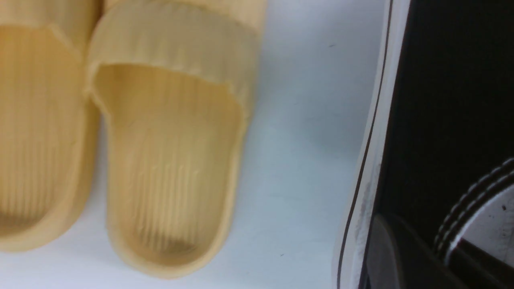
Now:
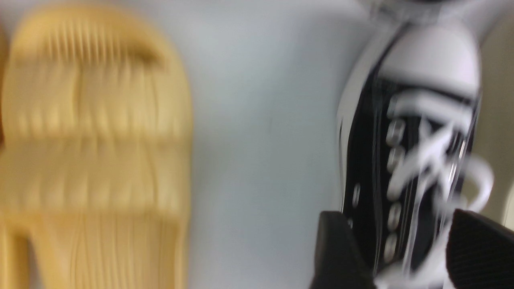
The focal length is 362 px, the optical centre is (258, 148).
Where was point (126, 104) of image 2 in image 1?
out of view
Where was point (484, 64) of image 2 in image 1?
out of view
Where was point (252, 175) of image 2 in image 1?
[313, 60]
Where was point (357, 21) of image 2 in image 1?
out of view
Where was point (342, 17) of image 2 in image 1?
out of view
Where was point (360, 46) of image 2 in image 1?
out of view
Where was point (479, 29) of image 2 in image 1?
out of view
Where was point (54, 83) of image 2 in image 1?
out of view
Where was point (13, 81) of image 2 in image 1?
out of view
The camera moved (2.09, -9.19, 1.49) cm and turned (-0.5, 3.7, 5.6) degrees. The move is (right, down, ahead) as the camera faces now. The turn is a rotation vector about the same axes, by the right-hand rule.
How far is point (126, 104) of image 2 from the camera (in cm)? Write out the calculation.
Same point in image 1: out of view, so can't triangulate
Depth by eye: about 21.0 cm
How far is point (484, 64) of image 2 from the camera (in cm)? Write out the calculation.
Same point in image 1: out of view, so can't triangulate
Depth by eye: about 28.2 cm
